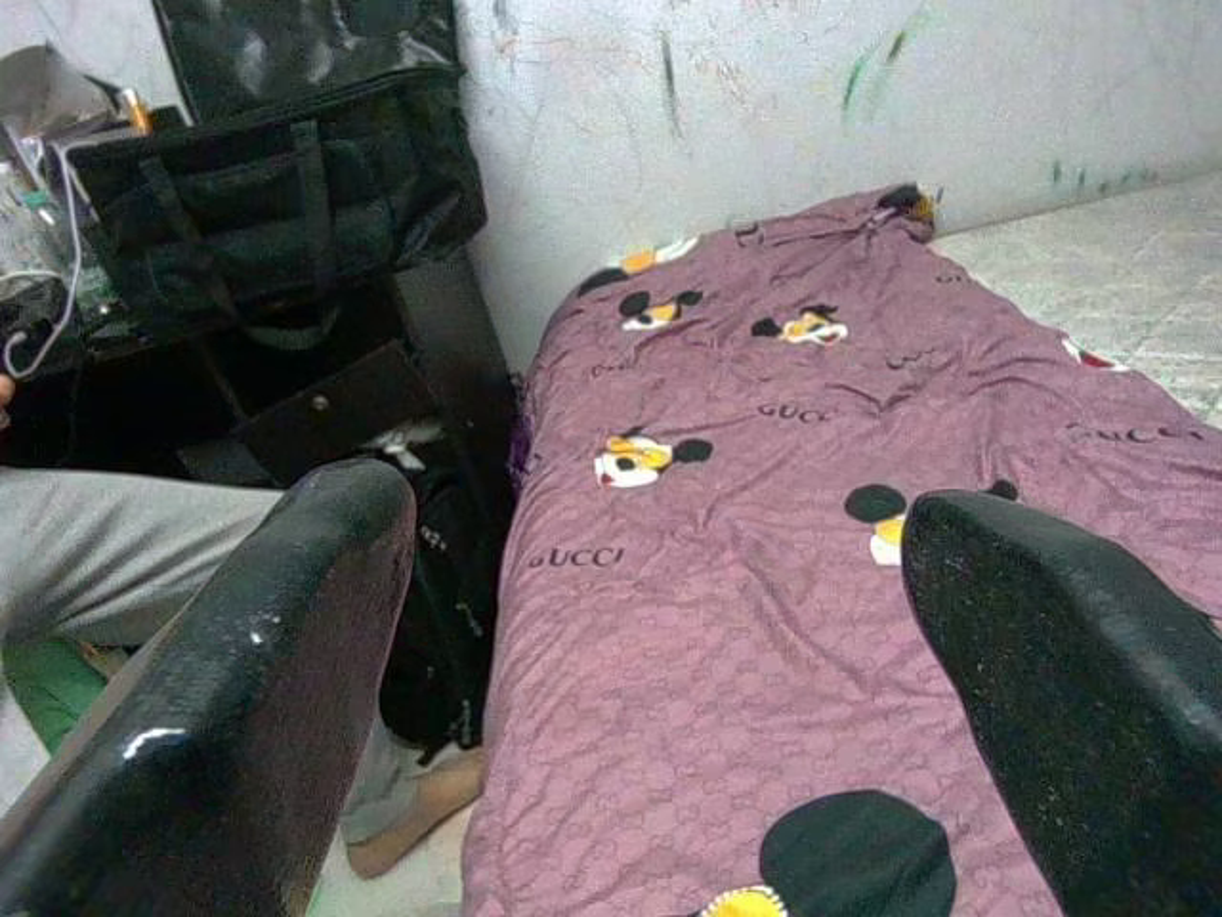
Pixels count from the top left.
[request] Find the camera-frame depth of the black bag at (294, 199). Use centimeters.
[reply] about 96cm
